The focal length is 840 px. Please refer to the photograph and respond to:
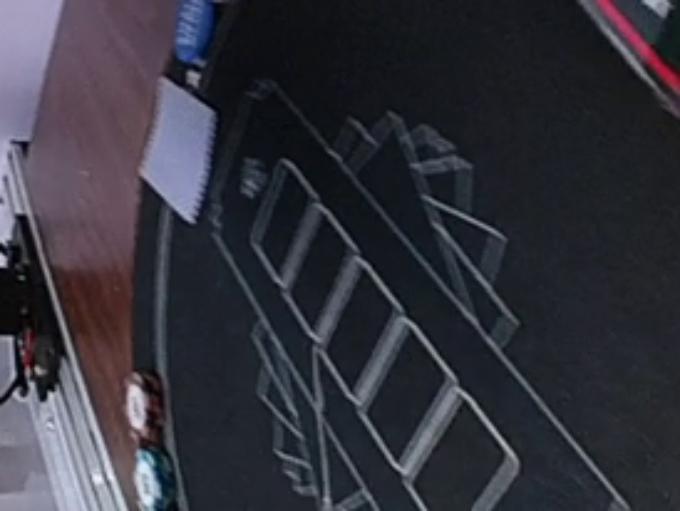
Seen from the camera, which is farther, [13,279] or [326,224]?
[13,279]

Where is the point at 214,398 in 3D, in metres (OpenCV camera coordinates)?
(-0.062, 0.071, 0.415)

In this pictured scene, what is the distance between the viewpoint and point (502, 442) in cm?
24.9

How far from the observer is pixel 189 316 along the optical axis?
1.441ft

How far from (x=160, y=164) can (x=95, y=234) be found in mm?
136

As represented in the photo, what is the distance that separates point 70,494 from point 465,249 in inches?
18.92

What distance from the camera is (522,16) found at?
24.8 cm

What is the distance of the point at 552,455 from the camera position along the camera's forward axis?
0.232m

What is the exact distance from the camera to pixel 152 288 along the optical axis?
19.11 inches

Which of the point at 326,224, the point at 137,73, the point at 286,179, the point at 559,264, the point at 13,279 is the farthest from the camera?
the point at 13,279

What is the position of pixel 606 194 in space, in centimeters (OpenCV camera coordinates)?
(7.2, -1.6, 22.0)

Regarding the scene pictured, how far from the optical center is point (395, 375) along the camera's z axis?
29.4 centimetres

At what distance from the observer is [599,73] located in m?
0.223

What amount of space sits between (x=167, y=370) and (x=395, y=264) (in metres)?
0.212

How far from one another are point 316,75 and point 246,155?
0.065 metres

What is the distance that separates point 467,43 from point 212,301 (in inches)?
8.10

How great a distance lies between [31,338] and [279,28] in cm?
43.8

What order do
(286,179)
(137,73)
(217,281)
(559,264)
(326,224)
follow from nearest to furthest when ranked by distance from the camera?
(559,264), (326,224), (286,179), (217,281), (137,73)

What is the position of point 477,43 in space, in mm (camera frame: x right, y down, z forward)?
(45, -68, 264)

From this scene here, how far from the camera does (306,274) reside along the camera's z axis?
345mm

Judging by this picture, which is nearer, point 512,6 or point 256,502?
point 512,6

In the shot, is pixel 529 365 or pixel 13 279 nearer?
pixel 529 365

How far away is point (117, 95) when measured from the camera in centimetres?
56.5
